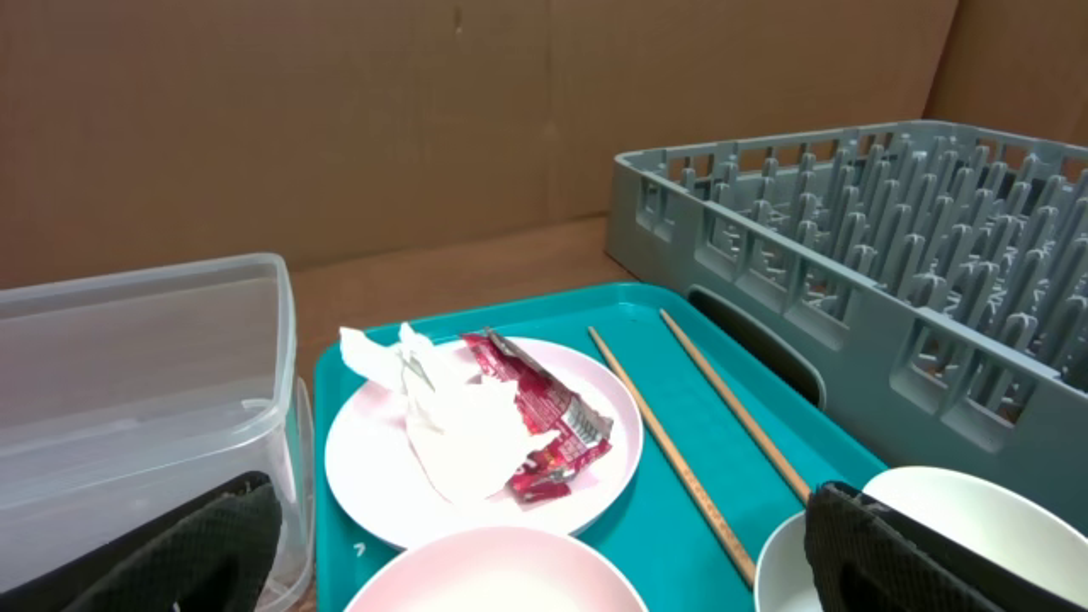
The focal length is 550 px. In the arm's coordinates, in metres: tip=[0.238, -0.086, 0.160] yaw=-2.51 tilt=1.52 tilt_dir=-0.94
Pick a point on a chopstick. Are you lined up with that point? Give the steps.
Chopstick: at (704, 502)
Where the gripper would land if lowered vertically: below the picture
Gap right in the picture ~ 0.087 m
Gap up in the picture ~ 0.144 m
Picture right, in the arm's axes = (cos(yaw), sin(yaw)) = (cos(-2.51), sin(-2.51)) = (-0.807, -0.590)
Picture up, in the arm's axes = (-sin(yaw), cos(yaw)) = (0.590, -0.807)
Move = gap right * picture right + gap up * picture up = 0.087 * (-0.807, -0.590) + 0.144 * (0.590, -0.807) = (0.015, -0.168) m
New position = tip + move = (0.238, -0.086) + (0.015, -0.168) = (0.253, -0.254) m
Length of the move = sqrt(0.015**2 + (-0.168)**2) = 0.169 m
Lined up (within 0.02 m)? 0.169 >= 0.02, so no
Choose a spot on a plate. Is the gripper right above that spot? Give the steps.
Plate: at (386, 495)
Where the gripper would land if lowered vertically: below the picture
Gap right in the picture ~ -0.087 m
Gap up in the picture ~ 0.148 m
Picture right, in the arm's axes = (cos(yaw), sin(yaw)) = (cos(-2.51), sin(-2.51)) = (-0.807, -0.590)
Picture up, in the arm's axes = (-sin(yaw), cos(yaw)) = (0.590, -0.807)
Move = gap right * picture right + gap up * picture up = -0.087 * (-0.807, -0.590) + 0.148 * (0.590, -0.807) = (0.158, -0.068) m
New position = tip + move = (0.238, -0.086) + (0.158, -0.068) = (0.396, -0.154) m
Length of the move = sqrt(0.158**2 + (-0.068)**2) = 0.172 m
Lined up (within 0.02 m)? 0.172 >= 0.02, so no
